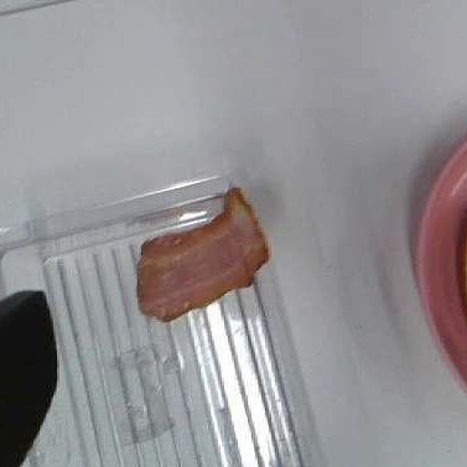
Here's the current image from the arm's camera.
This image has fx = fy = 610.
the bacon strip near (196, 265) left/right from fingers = 5.8 centimeters left
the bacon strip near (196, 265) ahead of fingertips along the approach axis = 21.8 centimeters
